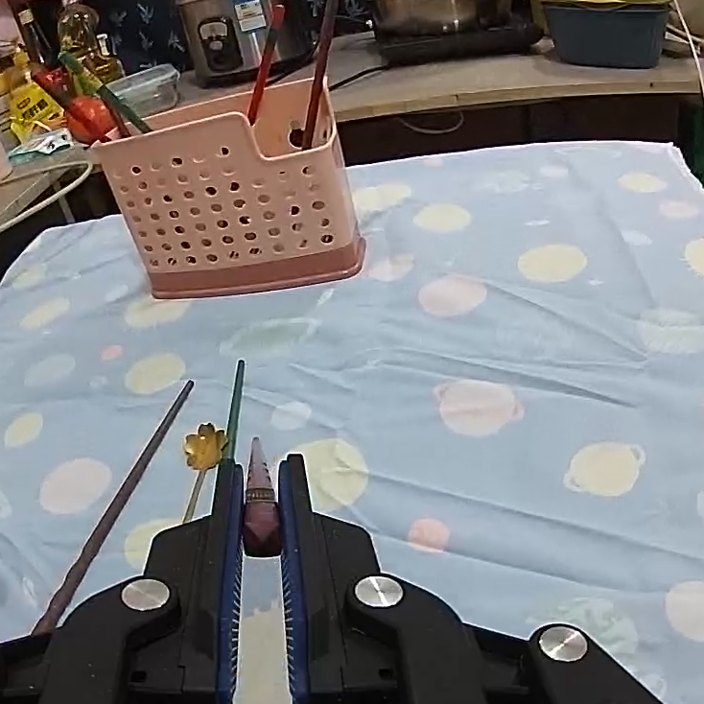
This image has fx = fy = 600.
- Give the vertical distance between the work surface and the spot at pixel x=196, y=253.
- Approximately 3.6cm.
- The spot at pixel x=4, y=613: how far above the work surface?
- Approximately 0.0cm.
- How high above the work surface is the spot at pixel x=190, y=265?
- Approximately 2.5cm.
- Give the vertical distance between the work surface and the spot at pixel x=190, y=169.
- Approximately 10.6cm.
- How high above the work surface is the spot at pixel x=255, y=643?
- Approximately 0.0cm.
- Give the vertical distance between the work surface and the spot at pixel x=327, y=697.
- Approximately 15.8cm.
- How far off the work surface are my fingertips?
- Approximately 13.0cm.
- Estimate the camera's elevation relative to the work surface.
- Approximately 23.0cm.
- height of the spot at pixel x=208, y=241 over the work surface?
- Approximately 4.3cm.
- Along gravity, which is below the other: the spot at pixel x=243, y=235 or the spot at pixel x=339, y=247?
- The spot at pixel x=339, y=247.
